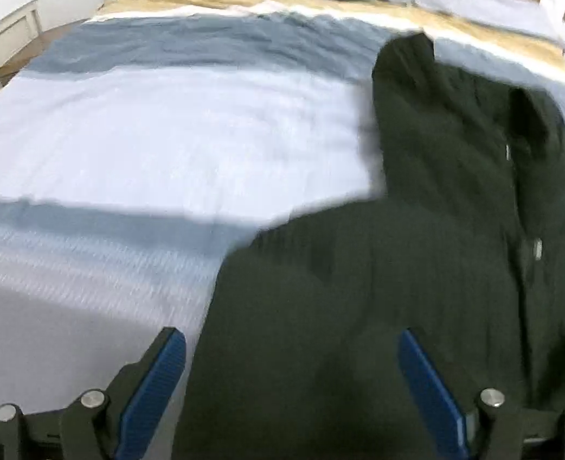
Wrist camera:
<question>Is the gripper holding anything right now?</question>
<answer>No, its jaws are open and don't appear to be holding anything.</answer>
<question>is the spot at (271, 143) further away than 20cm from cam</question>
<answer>yes</answer>
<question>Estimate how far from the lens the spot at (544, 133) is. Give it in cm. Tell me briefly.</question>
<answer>About 26.0cm from the camera.</answer>
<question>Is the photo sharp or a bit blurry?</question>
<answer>The photo is a bit blurry, especially across the fabric.</answer>
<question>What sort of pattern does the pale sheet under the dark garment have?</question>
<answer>Broad stripes</answer>
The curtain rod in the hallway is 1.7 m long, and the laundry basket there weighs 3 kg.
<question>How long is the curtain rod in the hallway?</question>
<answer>1.7 m</answer>
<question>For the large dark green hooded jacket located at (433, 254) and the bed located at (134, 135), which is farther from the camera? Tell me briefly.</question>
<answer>Probably the bed.</answer>
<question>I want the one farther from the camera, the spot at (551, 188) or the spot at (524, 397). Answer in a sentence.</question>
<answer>The spot at (551, 188) is deeper.</answer>
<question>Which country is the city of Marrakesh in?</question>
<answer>Marrakesh is in Morocco.</answer>
